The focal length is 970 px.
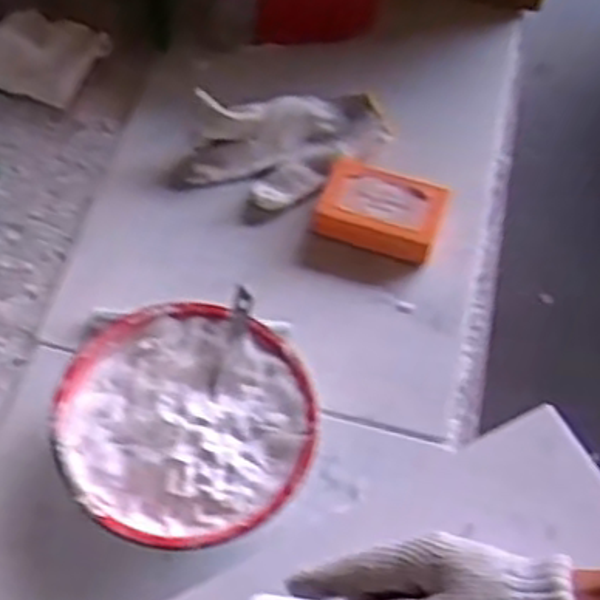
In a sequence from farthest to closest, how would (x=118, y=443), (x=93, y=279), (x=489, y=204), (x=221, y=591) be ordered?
(x=489, y=204) > (x=93, y=279) > (x=118, y=443) > (x=221, y=591)

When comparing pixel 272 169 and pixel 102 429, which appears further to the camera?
pixel 272 169

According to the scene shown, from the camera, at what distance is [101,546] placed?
0.58 metres

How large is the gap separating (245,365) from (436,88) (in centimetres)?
38.0

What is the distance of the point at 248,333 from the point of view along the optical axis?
651 millimetres

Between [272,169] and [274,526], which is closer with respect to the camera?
[274,526]

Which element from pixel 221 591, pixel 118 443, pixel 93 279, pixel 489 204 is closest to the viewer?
pixel 221 591

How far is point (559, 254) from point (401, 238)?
893mm

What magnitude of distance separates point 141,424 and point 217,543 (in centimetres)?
9.5

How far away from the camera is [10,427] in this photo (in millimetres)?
673

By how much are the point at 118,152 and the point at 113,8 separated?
158mm

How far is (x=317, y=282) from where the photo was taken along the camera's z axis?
0.73m

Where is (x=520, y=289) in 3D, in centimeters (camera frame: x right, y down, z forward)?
(35.0, -1.6, 154.5)

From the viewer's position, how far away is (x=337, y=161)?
2.463ft

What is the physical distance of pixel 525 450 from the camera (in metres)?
0.63

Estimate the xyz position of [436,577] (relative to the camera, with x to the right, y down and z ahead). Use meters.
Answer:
(0.071, 0.144, 0.506)

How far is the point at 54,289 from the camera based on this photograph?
726mm

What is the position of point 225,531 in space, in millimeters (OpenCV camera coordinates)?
(-46, 140, 587)

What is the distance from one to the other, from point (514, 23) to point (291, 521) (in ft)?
1.66

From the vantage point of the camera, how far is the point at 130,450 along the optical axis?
2.030 ft

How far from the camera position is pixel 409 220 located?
0.73m

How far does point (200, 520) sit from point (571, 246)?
1.10 m

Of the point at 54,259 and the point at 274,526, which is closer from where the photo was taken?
the point at 274,526
